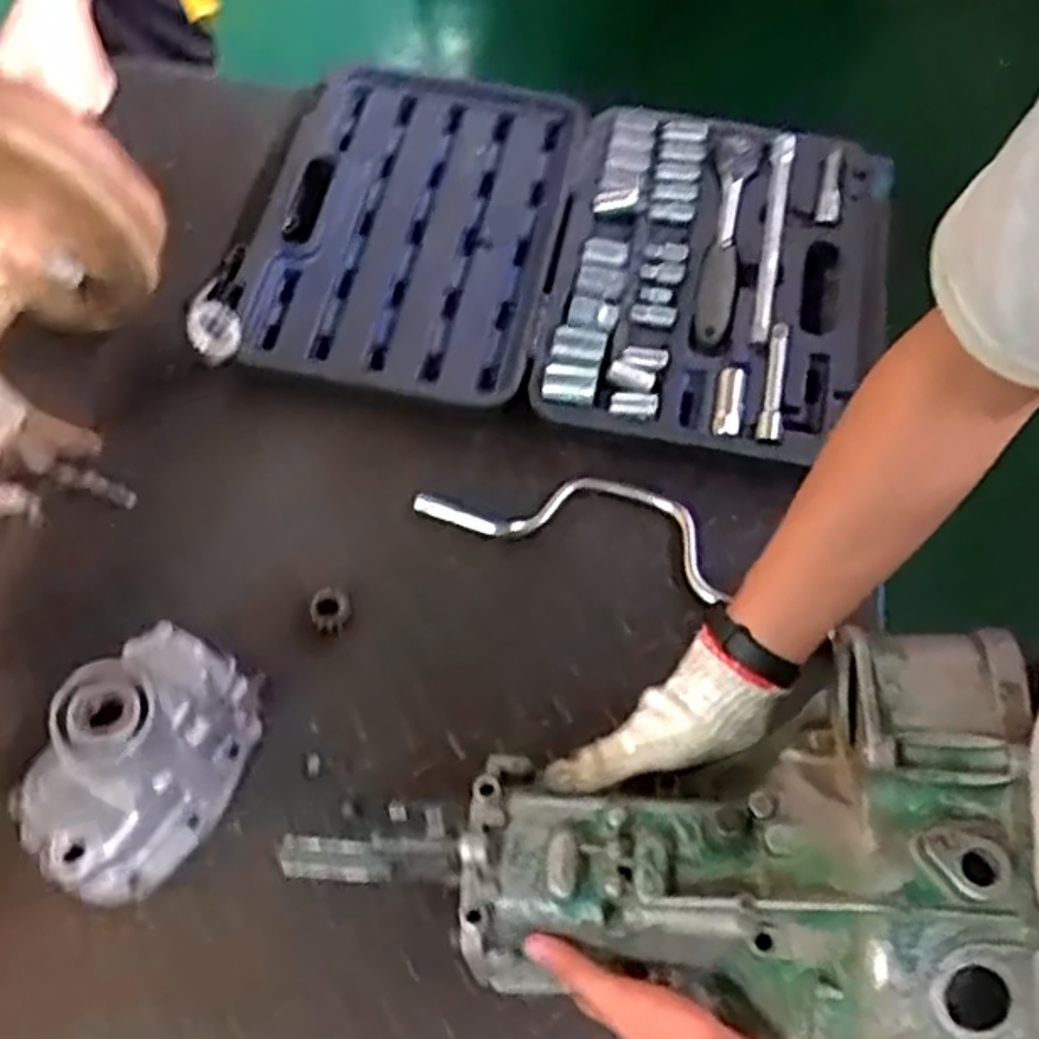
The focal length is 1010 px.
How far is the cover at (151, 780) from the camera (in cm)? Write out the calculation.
Endpoints: (197, 636), (68, 893)
Real size: about 20.0 cm
Apparent size = sqrt((197 - 68)^2 + (893 - 636)^2) = 288 px
Depth = focal length * real size / apparent size = 1010 * 20.0 / 288 = 70.1 cm
